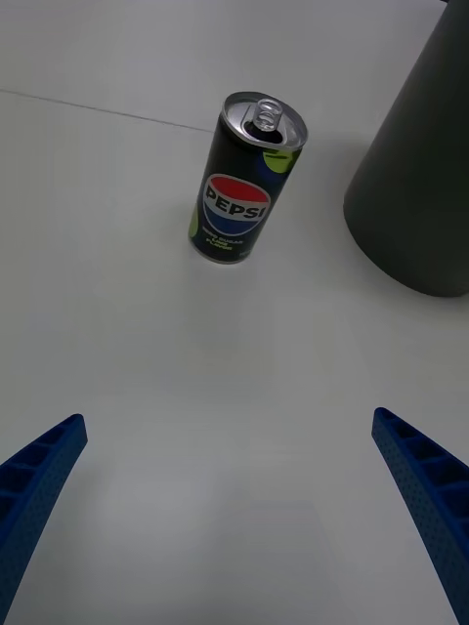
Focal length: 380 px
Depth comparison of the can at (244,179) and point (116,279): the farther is point (116,279).
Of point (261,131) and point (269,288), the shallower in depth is point (261,131).
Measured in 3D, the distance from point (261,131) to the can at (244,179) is 0.028 m.
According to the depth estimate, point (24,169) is 0.290 m from the camera.
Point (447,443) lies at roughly 0.271 m from the camera.
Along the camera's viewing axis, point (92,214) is 0.286 m out.
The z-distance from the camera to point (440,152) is 0.261 m.
